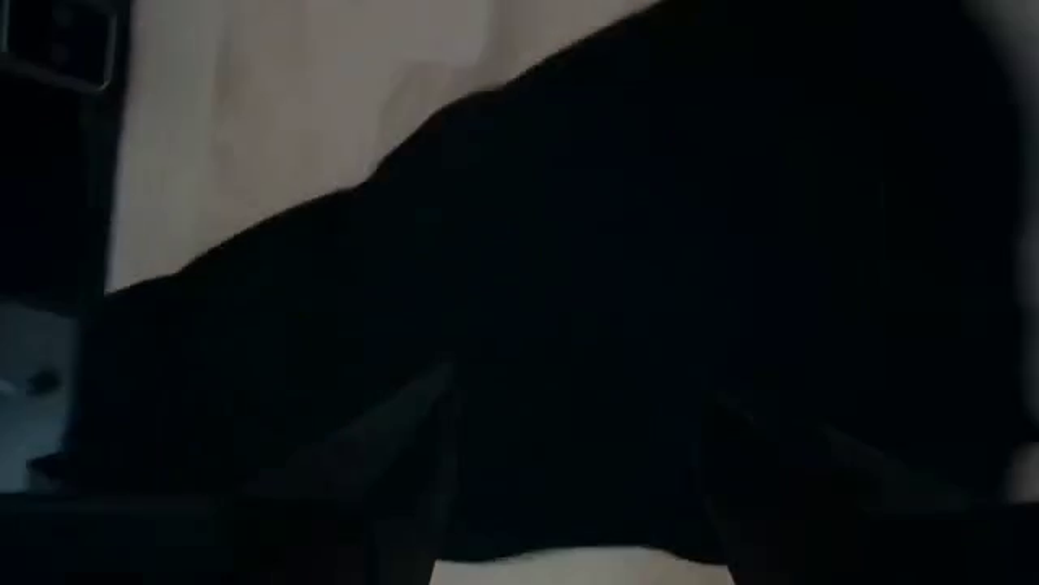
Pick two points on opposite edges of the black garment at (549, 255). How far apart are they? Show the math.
Actual size ≈ 21.2 cm
Endpoints: (549, 59), (549, 546)
Size in the image = 546 − 59 = 487 px
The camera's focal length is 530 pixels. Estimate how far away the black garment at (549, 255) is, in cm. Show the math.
Distance = focal length × actual size / size in the image = 530 × 21.2 / 487 = 23.1 cm
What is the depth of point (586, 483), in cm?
22.5
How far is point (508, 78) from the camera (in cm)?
23.2
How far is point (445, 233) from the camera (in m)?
0.240
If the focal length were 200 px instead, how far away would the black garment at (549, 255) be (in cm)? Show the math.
Distance = focal length × actual size / size in the image = 200 × 21.2 / 487 = 8.7 cm
